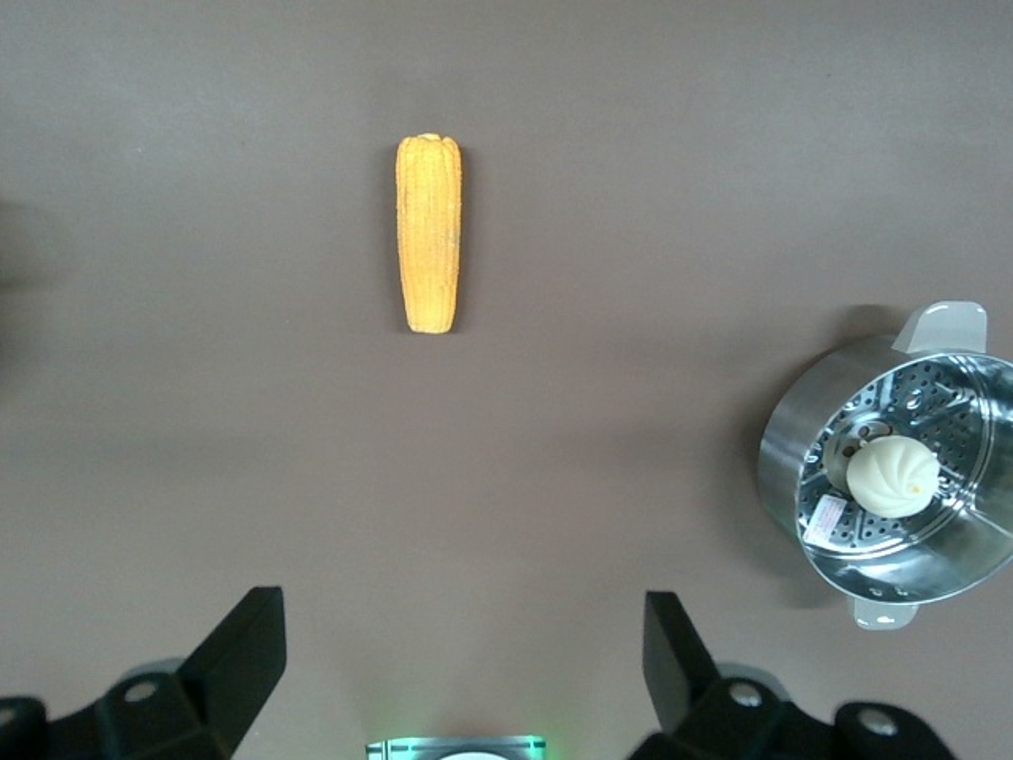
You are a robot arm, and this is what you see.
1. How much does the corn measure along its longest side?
15.2cm
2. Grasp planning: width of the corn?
4.8cm
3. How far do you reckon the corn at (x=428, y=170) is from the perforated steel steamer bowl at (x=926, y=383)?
49.4cm
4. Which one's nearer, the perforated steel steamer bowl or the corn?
the corn
